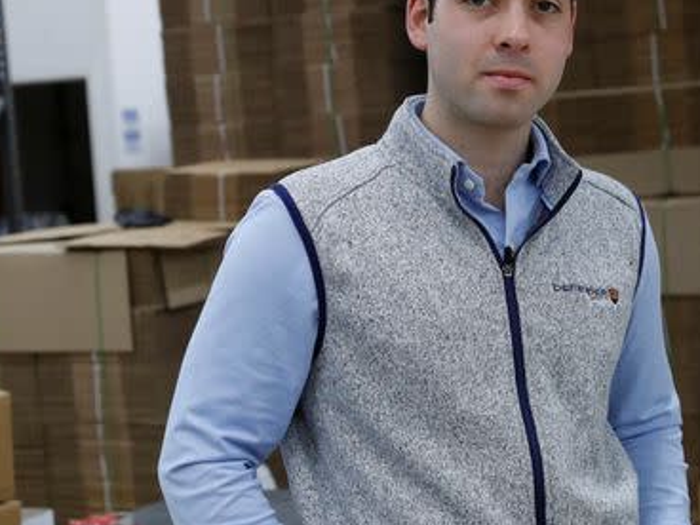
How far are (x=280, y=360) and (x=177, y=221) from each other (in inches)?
156

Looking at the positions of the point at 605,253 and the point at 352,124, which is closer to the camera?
the point at 605,253

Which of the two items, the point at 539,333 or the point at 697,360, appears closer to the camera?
the point at 539,333

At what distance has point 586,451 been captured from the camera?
6.64 feet

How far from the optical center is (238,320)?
1.91m

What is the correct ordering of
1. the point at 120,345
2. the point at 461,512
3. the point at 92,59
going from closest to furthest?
1. the point at 461,512
2. the point at 120,345
3. the point at 92,59

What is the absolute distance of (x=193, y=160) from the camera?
6.39 metres

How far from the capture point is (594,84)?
566cm

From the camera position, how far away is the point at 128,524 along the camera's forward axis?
13.8 ft

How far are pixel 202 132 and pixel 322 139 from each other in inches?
18.8

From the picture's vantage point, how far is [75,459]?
18.3 ft

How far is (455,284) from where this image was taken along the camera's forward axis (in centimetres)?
193

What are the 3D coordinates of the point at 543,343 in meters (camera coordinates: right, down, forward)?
(0.21, 0.09, 1.96)

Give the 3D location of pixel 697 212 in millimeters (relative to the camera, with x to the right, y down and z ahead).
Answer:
(1069, -155, 5528)

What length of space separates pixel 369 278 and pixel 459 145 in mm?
199

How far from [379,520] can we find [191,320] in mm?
3691

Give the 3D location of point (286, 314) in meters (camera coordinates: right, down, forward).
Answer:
(-0.07, 0.06, 1.91)

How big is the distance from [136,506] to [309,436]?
3.60 metres

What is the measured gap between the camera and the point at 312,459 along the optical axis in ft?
6.58

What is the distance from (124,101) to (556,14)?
885cm

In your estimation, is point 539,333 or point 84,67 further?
point 84,67

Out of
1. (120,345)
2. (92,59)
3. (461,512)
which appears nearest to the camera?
(461,512)

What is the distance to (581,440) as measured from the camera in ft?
6.59
